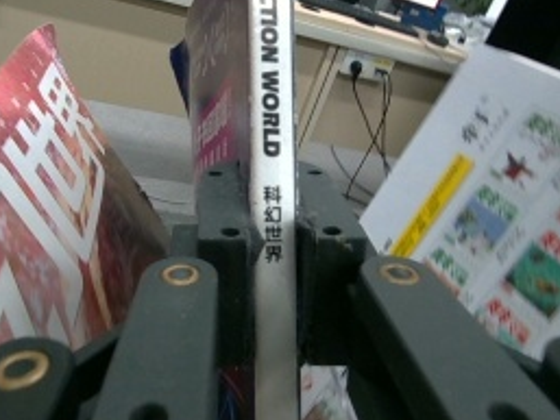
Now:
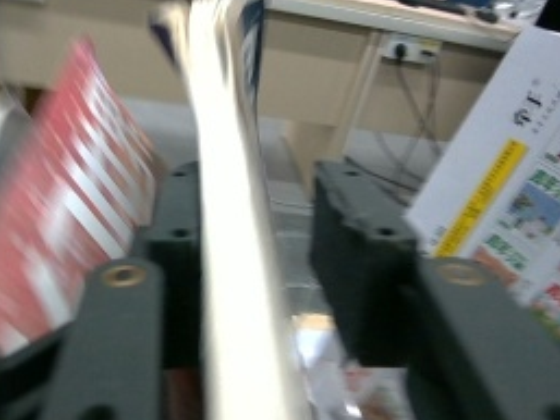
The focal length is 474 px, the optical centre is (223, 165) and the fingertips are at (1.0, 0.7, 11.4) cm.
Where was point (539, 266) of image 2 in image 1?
[480, 281]
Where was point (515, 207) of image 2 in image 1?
[460, 222]
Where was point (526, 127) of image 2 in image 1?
[473, 143]
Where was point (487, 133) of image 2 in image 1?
[436, 148]
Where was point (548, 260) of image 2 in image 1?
[489, 275]
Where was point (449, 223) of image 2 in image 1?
[397, 235]
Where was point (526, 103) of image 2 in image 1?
[474, 119]
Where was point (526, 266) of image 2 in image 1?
[468, 281]
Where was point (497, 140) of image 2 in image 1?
[446, 154]
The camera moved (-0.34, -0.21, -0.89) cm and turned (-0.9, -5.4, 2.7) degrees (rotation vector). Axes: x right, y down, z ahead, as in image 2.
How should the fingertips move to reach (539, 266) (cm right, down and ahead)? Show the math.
Same point in image 1: (480, 281)
Lens distortion: small
With the camera's turn undone = (480, 281) rotated by (0.9, 5.4, -2.7) degrees = (545, 266)
Disparity in x = 545 - 539 = 6 px, too small to triangulate
Depth by eye ≈ 20.2 cm
Right of the camera = (x - centre x) * depth / focal length = (539 - 223) * 20.2 / 474 = 13.5 cm
Down from the camera = (y - centre y) * depth / focal length = (266 - 165) * 20.2 / 474 = 4.3 cm
From the fingertips = (right, down, depth) - fingertips = (13.5, 4.3, 20.2) - (1.0, 0.7, 11.4) = (12.5, 3.6, 8.8) cm
Between the fingers? no
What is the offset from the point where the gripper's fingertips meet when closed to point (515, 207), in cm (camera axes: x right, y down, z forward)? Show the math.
Same point in image 1: (460, 222)
Lens distortion: small
With the camera's turn undone = (460, 222) rotated by (0.9, 5.4, -2.7) degrees = (521, 204)
Disparity in x = 521 - 515 = 6 px, too small to triangulate
Depth by eye ≈ 21.4 cm
Right of the camera = (x - centre x) * depth / focal length = (515 - 223) * 21.4 / 474 = 13.2 cm
Down from the camera = (y - centre y) * depth / focal length = (207 - 165) * 21.4 / 474 = 1.9 cm
From the fingertips = (right, down, depth) - fingertips = (13.2, 1.9, 21.4) - (1.0, 0.7, 11.4) = (12.2, 1.2, 10.0) cm
Between the fingers? no
